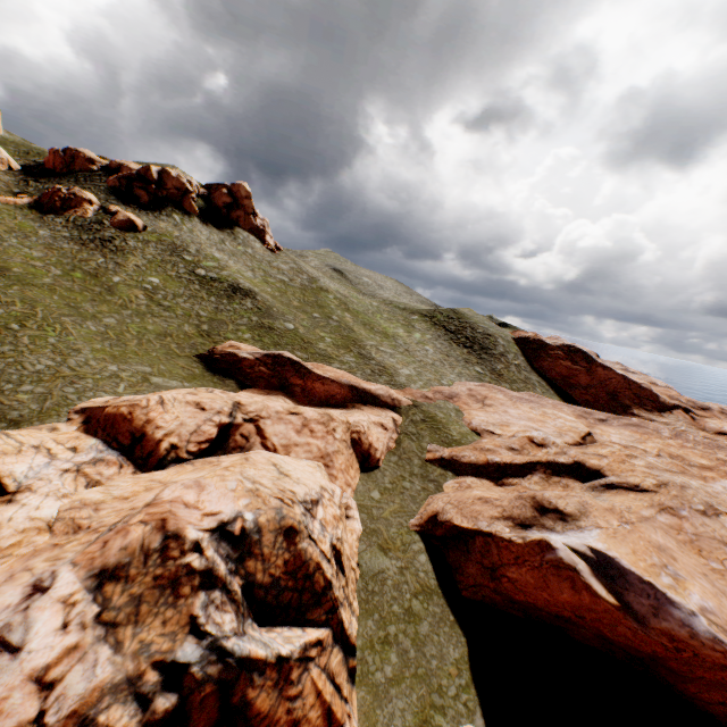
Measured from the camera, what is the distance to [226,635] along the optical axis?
10.8m

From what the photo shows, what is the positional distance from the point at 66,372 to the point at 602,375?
64.8 meters

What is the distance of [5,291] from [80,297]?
179 inches

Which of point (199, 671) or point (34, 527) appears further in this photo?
point (34, 527)

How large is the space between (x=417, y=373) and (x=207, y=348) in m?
22.4

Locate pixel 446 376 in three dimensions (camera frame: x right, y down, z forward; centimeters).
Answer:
(1047, 164, 4556)

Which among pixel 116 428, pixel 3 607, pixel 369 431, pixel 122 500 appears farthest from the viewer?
pixel 369 431

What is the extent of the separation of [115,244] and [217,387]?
80.3 ft

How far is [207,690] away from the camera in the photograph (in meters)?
9.77

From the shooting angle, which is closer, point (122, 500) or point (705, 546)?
point (122, 500)

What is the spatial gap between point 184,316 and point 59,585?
92.5ft

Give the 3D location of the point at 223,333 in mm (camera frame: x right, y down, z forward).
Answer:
(-13640, -2927, 35344)

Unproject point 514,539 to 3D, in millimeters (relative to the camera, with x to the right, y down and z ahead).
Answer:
(7725, 9007, 18656)

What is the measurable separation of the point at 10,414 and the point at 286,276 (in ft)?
129

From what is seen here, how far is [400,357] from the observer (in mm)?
44438

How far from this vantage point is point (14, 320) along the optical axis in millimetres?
24766

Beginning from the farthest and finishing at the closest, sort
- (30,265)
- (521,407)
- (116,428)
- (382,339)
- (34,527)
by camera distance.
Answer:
1. (382,339)
2. (521,407)
3. (30,265)
4. (116,428)
5. (34,527)

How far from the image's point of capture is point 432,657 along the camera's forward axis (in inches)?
651

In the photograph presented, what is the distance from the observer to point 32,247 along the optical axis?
3453cm

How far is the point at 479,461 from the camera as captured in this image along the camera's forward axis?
1113 inches

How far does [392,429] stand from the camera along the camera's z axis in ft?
97.7

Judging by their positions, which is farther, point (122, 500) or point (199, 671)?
point (122, 500)

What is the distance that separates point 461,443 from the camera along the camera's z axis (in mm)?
31094
